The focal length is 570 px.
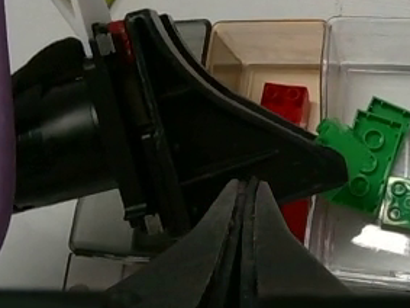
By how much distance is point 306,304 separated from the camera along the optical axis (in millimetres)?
33

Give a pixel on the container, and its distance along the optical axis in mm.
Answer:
(389,28), 342 mm

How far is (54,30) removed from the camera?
1.694 feet

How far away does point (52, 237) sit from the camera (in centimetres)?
46.5

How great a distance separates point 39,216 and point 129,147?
10.00 inches

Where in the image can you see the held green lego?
(334, 136)

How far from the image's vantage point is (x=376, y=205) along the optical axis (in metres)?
0.349

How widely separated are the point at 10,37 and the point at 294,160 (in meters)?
0.364

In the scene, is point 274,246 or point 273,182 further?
point 273,182

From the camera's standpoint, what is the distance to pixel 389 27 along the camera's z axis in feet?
1.116

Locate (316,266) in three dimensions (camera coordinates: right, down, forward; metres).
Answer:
(0.018, 0.018, 0.090)

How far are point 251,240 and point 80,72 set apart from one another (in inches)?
6.98

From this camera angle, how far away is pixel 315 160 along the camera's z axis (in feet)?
0.856

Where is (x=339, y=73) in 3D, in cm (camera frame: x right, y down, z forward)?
(9.8, -5.8, 40.1)

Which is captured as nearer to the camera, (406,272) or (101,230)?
(406,272)

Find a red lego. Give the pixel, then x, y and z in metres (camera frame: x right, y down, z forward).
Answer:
[284,101], at (0.056, -0.037, 0.395)

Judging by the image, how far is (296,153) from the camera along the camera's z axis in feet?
0.853

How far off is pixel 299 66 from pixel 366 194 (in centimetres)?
11.8

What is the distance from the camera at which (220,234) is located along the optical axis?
106mm

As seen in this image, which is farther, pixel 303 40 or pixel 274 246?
pixel 303 40
